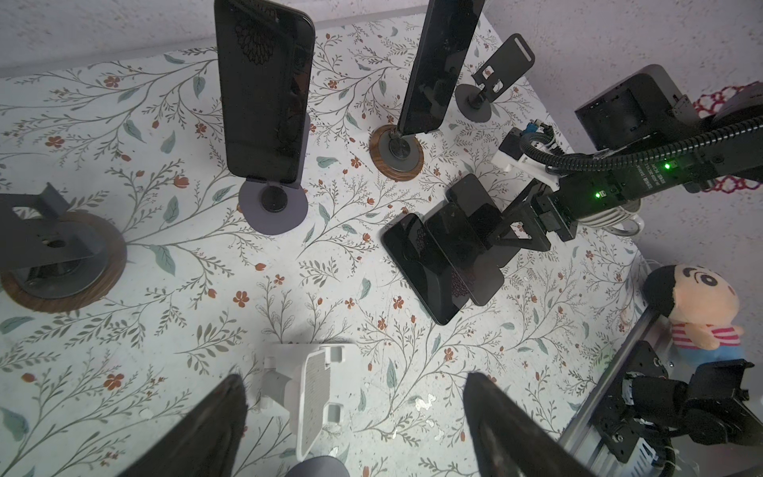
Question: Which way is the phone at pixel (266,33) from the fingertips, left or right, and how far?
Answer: 6.6 cm left

